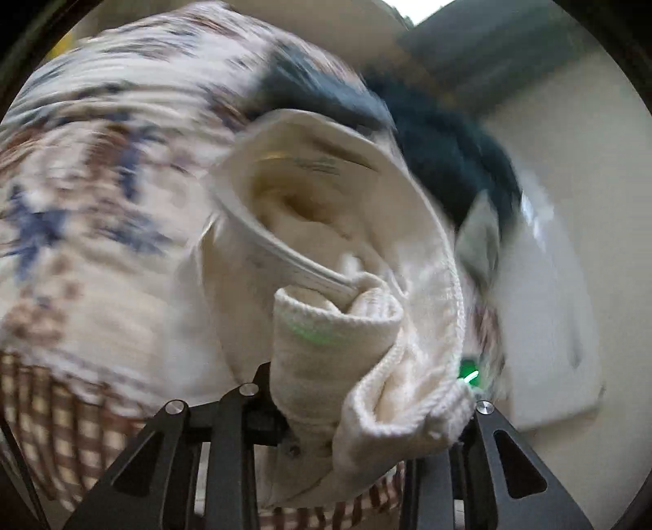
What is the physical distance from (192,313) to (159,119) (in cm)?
33.4

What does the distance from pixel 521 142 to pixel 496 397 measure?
1411mm

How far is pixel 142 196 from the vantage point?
0.236m

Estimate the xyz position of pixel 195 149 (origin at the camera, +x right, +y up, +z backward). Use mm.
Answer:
(-202, 193, -310)

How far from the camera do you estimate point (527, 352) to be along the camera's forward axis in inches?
29.34

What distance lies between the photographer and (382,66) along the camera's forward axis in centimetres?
110.7

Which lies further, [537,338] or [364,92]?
[537,338]

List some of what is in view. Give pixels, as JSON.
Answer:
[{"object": "patterned bedspread", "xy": [82, 183]}, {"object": "pants", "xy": [326, 228]}]

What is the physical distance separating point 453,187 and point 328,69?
0.790m

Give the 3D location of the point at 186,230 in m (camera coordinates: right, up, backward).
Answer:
(-0.167, 0.054, -0.262)

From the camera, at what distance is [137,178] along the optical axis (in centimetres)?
23.8

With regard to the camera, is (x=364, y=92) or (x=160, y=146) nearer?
(x=160, y=146)

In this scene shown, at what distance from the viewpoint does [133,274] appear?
203 millimetres

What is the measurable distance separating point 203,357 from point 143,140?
321 mm

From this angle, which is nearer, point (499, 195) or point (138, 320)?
point (138, 320)

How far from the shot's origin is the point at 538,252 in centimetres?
82.8

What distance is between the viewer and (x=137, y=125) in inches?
9.99

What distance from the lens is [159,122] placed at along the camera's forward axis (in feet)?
0.925
